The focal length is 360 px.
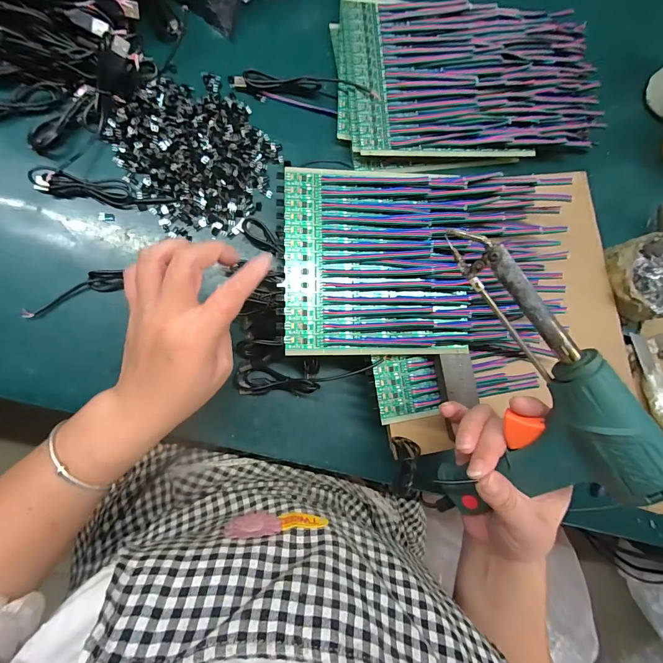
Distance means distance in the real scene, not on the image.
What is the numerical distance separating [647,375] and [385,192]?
1.180 ft

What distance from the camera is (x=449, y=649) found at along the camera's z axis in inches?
8.77

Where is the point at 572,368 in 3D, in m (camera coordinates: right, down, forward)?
(0.143, 0.022, 0.215)

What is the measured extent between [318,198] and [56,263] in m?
0.248

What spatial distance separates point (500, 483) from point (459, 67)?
40.8 centimetres

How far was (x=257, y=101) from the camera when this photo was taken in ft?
1.247

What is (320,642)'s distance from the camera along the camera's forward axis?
191 mm

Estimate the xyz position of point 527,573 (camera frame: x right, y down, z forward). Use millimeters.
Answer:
(156, 193, 290)

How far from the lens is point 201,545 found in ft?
0.761

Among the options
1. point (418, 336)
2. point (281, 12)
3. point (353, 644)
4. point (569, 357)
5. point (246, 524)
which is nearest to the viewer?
point (353, 644)

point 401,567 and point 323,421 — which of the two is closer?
point 401,567

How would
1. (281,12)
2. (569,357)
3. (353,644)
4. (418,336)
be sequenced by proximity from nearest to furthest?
1. (353,644)
2. (569,357)
3. (418,336)
4. (281,12)

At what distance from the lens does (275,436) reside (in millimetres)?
348

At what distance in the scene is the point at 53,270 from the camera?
0.333 m

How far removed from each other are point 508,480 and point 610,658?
175.6 cm

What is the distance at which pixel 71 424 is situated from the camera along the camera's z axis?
0.263 metres

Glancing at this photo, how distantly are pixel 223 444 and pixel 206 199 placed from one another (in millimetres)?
236

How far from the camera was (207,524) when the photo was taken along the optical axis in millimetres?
284

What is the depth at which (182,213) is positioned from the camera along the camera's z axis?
35.4 centimetres

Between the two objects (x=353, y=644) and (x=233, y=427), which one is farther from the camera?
(x=233, y=427)

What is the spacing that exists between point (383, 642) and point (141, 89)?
48.9 cm

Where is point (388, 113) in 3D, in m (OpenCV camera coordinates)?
(0.059, -0.224, 0.374)
